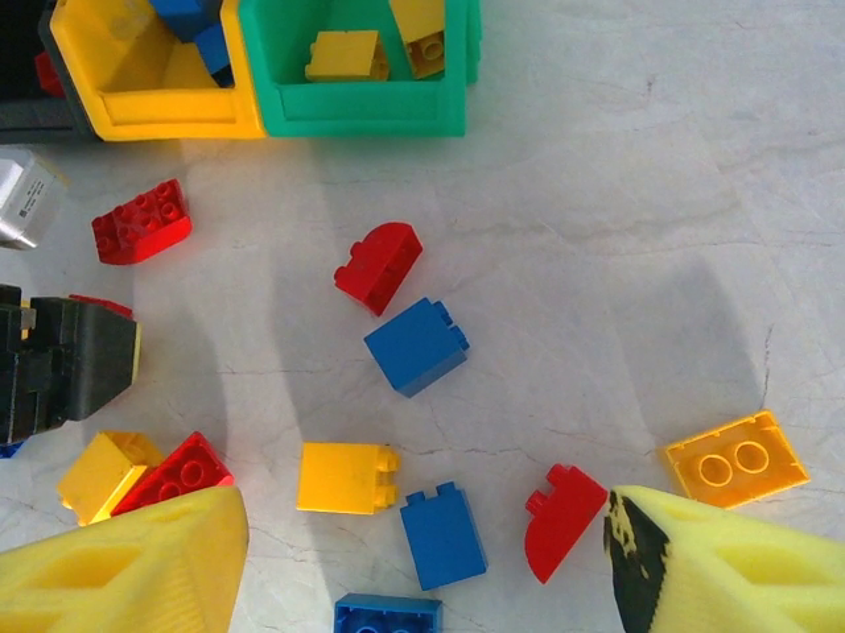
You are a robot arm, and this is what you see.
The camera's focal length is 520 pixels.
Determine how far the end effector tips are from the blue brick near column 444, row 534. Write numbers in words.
seventeen centimetres

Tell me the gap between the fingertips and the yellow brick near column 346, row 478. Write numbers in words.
sixteen centimetres

